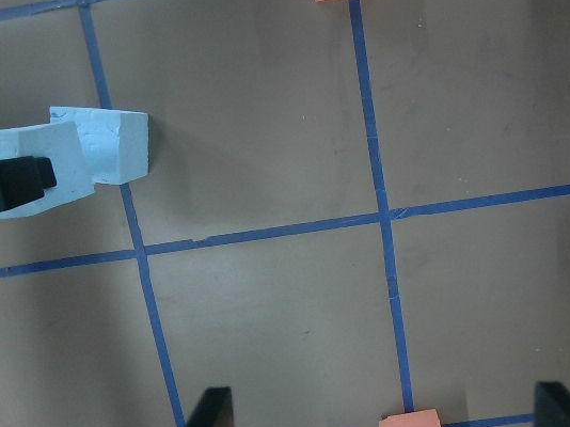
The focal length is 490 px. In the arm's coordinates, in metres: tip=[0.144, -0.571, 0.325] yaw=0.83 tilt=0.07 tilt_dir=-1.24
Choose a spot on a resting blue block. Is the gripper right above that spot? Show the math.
Resting blue block: at (112, 136)
Going straight down, the gripper lands at: (367, 225)
Gap right in the picture ≈ -0.210 m
Gap up in the picture ≈ 0.089 m
Picture right, in the arm's axes = (cos(yaw), sin(yaw)) = (cos(0.83), sin(0.83)) = (0.675, 0.738)
Picture up, in the arm's axes = (-sin(yaw), cos(yaw)) = (-0.738, 0.675)
Move = gap right * picture right + gap up * picture up = -0.210 * (0.675, 0.738) + 0.089 * (-0.738, 0.675) = (-0.207, -0.095) m
Target = tip + move = (0.144, -0.571) + (-0.207, -0.095) = (-0.063, -0.666) m
Length of the move = sqrt((-0.207)^2 + (-0.095)^2) = 0.228 m
Lined up (within 0.02 m)? 0.228 >= 0.02, so no
